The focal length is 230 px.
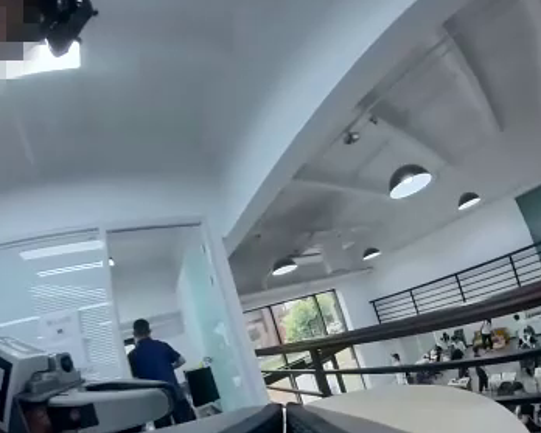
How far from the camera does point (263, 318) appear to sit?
5625 millimetres

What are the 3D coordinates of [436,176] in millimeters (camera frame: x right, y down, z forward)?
(4162, -1248, 5385)

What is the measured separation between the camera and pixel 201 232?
2.338 metres

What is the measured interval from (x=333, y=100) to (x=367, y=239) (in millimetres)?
6473

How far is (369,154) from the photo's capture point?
4.300m

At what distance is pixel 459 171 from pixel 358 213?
289.4cm

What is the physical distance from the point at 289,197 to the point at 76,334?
4.017m

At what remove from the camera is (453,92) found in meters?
3.365

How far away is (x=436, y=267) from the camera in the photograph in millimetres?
5710

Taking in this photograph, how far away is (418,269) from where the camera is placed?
611.1cm

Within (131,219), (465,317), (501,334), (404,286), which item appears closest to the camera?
(465,317)

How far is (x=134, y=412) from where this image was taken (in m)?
0.131

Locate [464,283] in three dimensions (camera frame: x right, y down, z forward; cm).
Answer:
(526.8, 150.9, 503.0)

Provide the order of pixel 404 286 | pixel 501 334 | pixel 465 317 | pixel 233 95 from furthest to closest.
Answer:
pixel 404 286
pixel 501 334
pixel 233 95
pixel 465 317

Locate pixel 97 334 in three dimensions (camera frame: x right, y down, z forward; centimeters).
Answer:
(-136.6, 81.4, 143.5)

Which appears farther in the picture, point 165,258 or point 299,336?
point 299,336

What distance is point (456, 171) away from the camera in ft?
17.074

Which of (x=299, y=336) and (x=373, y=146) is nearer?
(x=373, y=146)

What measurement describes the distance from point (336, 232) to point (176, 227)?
445.4 cm

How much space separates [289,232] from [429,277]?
4.333 meters

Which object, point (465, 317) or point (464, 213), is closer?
point (465, 317)

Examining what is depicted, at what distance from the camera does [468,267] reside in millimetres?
4975

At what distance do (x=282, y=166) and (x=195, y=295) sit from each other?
158.2cm
